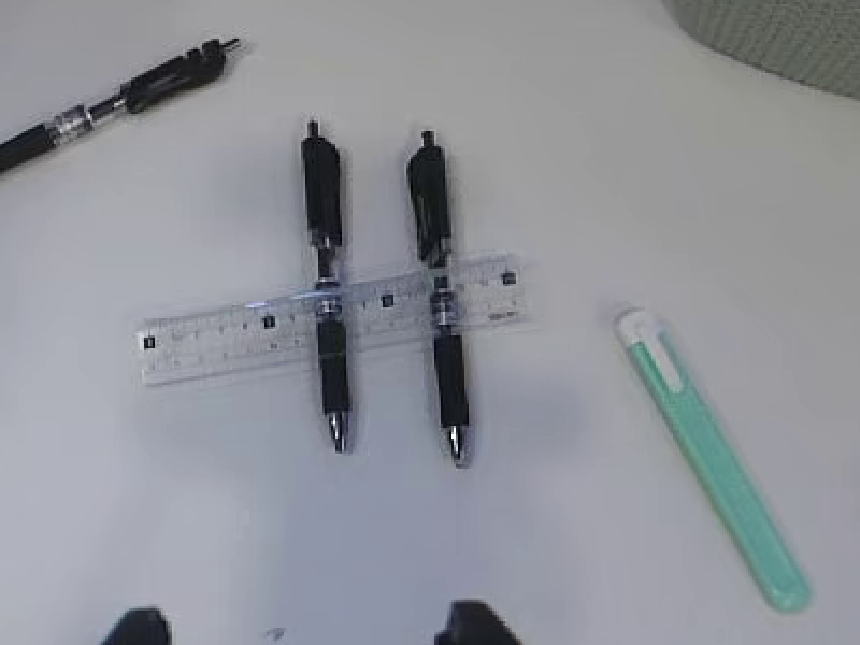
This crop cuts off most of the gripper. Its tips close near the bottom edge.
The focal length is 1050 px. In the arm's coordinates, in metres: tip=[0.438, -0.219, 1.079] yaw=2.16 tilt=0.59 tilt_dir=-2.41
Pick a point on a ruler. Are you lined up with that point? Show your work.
Ruler: at (271, 334)
Where the gripper would land: (352, 600)
Error right in the image: about -0.032 m
Error up in the image: about 0.109 m
Image right, in the arm's axes = (cos(yaw), sin(yaw)) = (cos(2.16), sin(2.16)) = (-0.556, 0.831)
Image up, in the arm's axes = (-sin(yaw), cos(yaw)) = (-0.831, -0.556)
Move = error right * image right + error up * image up = -0.032 * (-0.556, 0.831) + 0.109 * (-0.831, -0.556) = (-0.073, -0.087) m
Target = tip + move = (0.438, -0.219) + (-0.073, -0.087) = (0.365, -0.306) m
Distance to move = sqrt((-0.073)^2 + (-0.087)^2) = 0.114 m
Lined up (within 0.02 m)? 0.114 >= 0.02, so no
